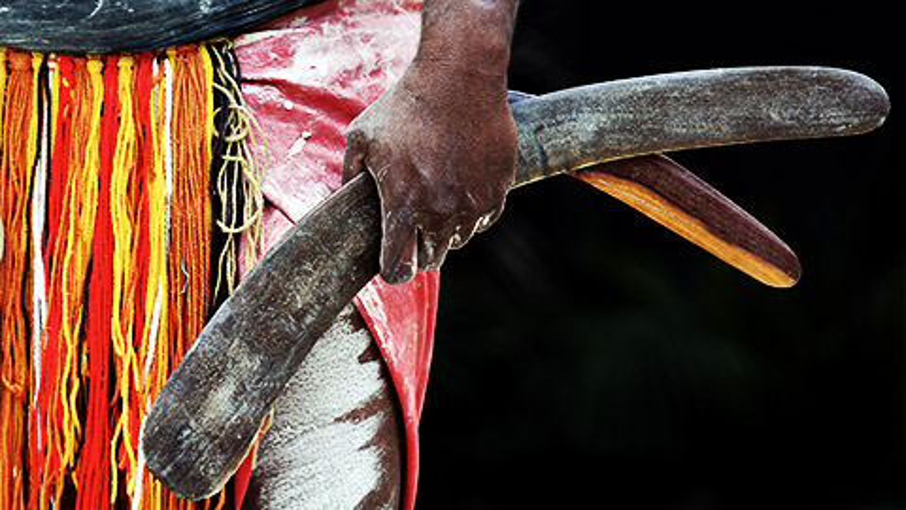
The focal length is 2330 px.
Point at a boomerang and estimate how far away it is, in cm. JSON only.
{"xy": [550, 148], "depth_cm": 146.5}
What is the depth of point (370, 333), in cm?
148.9
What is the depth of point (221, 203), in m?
1.463
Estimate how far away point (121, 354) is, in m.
1.454
